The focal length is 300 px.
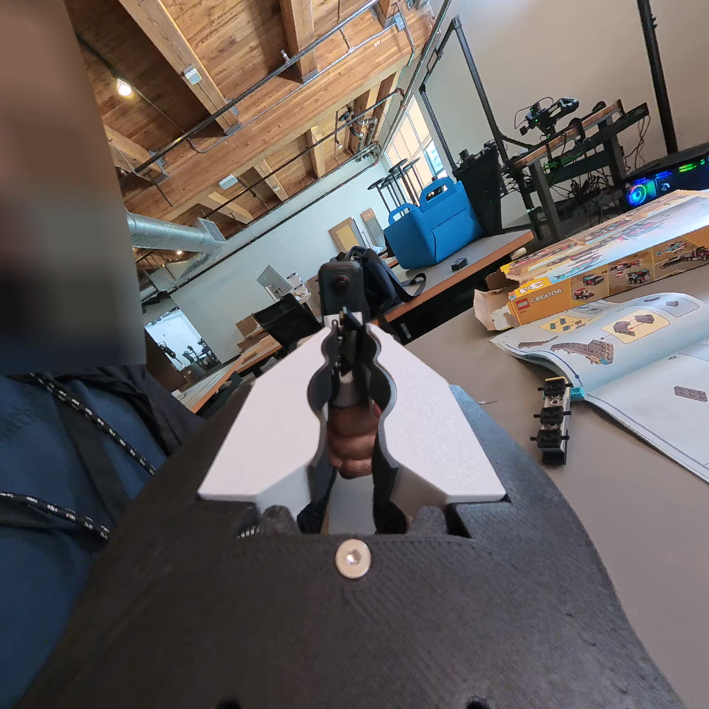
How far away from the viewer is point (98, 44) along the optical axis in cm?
246.0

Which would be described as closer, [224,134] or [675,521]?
[675,521]

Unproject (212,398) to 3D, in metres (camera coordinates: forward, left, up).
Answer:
(1.906, 0.910, -0.283)

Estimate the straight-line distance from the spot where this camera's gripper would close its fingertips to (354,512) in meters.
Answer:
0.233

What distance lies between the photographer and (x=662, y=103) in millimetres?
1915

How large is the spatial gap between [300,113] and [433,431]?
17.125 ft

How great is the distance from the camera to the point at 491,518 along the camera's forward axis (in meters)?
0.061

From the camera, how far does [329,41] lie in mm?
3769

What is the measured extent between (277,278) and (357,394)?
4.035m

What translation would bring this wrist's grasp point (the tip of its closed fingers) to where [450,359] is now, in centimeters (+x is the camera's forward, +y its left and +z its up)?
(32.1, -15.5, -2.3)

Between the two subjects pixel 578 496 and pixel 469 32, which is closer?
pixel 578 496

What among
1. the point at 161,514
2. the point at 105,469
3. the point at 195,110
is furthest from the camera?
the point at 195,110

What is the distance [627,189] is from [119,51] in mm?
4212

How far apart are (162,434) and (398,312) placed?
0.863 meters

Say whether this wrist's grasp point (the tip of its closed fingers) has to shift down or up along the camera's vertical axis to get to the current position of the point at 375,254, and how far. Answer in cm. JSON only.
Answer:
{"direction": "up", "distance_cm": 31.7}

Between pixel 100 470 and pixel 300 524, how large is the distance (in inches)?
7.94

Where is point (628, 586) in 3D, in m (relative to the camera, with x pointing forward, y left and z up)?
(0.158, -0.146, -0.123)

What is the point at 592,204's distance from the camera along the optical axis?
7.463 ft

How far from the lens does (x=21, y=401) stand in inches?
9.37

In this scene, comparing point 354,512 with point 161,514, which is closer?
point 161,514

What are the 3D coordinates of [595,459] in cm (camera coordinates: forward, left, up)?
(22.4, -18.1, -7.9)

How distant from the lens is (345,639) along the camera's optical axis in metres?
0.042

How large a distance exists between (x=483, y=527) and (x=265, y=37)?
16.060 feet

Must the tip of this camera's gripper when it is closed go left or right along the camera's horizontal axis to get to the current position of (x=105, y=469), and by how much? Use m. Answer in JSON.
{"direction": "left", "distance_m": 0.207}

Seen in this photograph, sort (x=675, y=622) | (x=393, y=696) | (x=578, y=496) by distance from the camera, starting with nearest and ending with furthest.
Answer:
(x=393, y=696), (x=675, y=622), (x=578, y=496)

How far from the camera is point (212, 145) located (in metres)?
3.939

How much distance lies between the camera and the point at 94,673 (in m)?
0.039
